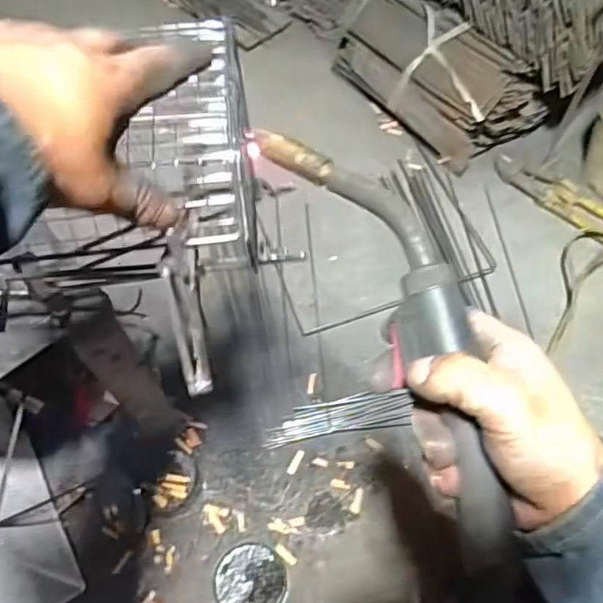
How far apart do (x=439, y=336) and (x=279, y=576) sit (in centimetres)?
57.7

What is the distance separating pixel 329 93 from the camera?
4.075 feet

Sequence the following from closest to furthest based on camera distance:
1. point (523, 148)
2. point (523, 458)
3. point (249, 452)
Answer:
point (523, 458)
point (249, 452)
point (523, 148)

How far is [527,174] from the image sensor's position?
1.06 meters

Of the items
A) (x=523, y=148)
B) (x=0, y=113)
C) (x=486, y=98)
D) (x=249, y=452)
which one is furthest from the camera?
(x=523, y=148)

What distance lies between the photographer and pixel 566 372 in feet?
2.92

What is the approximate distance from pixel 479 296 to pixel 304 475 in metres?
0.42

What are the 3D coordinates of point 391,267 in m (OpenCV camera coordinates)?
(0.152, -0.056, 0.981)

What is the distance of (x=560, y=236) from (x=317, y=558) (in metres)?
0.67

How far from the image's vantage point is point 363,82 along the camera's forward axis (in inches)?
45.33

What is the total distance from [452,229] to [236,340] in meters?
0.43

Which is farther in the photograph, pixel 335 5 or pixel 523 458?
pixel 335 5

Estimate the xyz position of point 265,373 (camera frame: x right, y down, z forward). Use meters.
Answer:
(-0.056, 0.115, 0.926)

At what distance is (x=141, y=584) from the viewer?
0.78 metres

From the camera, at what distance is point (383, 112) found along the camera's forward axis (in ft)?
3.80

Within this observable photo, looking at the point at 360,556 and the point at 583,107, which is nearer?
the point at 360,556

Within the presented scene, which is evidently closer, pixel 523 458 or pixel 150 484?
pixel 523 458

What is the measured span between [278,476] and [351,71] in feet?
2.57

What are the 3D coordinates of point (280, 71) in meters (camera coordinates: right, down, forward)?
(-0.042, -0.482, 1.264)

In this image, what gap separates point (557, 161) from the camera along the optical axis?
3.649ft

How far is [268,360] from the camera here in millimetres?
938

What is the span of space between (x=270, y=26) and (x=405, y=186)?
1.622 feet

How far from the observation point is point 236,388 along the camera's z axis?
2.982 ft
